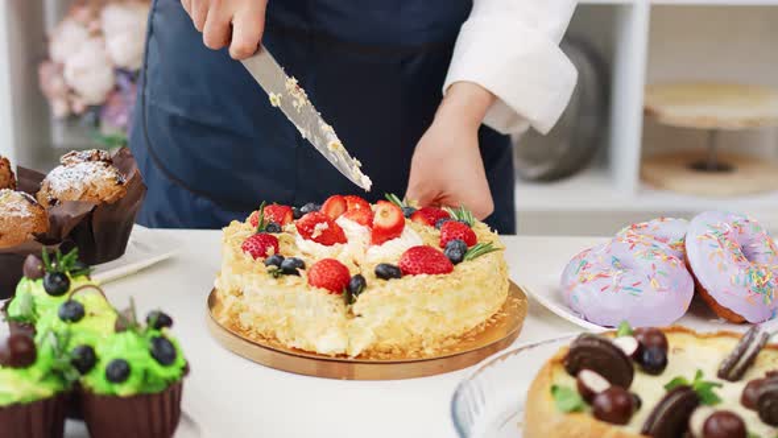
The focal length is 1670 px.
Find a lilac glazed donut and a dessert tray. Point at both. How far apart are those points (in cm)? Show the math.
Lilac glazed donut: pixel (628, 284), depth ≈ 132.3 cm
Dessert tray: pixel (379, 368), depth ≈ 125.1 cm
Difference across the image ≈ 20.6 cm
Depth difference = 132.3 − 125.1 = 7.2 cm
Straight-line distance = √(difference across the image² + depth difference²) = √(20.6² + 7.2²) = 21.8 cm
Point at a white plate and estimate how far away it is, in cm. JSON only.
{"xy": [562, 310], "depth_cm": 135.5}
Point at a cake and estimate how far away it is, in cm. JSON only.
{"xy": [359, 277], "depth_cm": 127.5}
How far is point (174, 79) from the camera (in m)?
1.757
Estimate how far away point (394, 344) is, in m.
1.269
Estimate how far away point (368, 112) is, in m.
1.710
